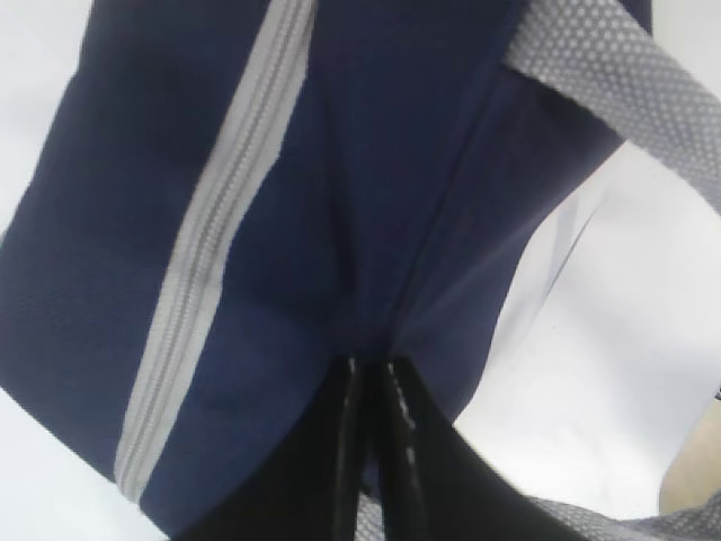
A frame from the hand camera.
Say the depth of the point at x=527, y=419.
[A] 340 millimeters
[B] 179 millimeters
[A]

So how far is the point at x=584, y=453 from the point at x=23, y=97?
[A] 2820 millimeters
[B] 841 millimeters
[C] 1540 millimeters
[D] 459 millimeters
[D]

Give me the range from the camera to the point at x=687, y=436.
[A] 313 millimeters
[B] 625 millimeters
[A]

